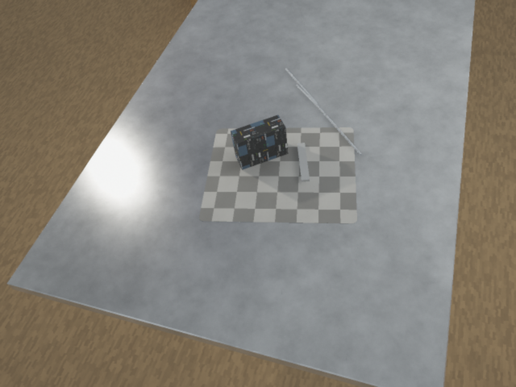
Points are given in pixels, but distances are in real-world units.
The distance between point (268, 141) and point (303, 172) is 10 cm.
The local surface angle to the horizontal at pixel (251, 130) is 0 deg.
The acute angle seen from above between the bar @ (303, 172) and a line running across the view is 88 deg.
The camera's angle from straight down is 38 deg.
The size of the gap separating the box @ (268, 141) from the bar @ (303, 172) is 2 cm.
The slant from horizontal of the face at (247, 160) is 90 deg.
